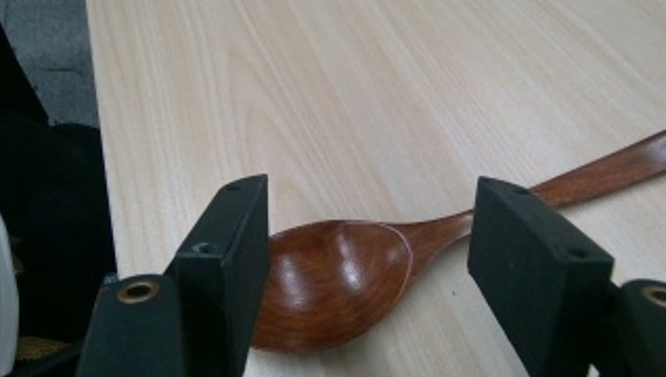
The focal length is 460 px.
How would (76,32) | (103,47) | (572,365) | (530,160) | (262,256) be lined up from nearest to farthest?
(572,365), (262,256), (530,160), (103,47), (76,32)

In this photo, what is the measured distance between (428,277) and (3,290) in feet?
0.587

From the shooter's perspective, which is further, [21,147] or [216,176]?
[21,147]

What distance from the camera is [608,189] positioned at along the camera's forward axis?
0.531 ft

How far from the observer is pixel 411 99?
0.197 meters

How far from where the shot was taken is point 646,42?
20.1cm

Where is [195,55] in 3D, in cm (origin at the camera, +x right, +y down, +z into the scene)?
(-6.8, -6.6, 22.4)

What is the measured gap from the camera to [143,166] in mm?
192

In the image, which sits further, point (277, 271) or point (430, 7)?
point (430, 7)

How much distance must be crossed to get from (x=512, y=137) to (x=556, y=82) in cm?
3.7

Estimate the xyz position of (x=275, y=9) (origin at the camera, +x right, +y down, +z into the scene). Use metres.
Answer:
(-0.030, -0.095, 0.237)

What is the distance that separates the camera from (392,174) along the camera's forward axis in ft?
0.584

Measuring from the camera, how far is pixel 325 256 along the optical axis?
15.1cm

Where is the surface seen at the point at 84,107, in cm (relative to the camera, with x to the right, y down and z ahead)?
(-59.0, -19.2, 106.5)

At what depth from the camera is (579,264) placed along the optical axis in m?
0.070

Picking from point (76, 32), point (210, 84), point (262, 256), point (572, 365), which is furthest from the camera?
point (76, 32)

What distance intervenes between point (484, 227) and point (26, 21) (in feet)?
5.061

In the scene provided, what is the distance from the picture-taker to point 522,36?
0.210 metres

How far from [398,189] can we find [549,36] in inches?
4.26

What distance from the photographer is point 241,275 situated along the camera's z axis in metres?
0.080

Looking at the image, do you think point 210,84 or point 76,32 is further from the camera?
point 76,32

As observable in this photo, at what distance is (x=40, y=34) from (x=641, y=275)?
1.473 metres

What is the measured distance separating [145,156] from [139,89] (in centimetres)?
4.2
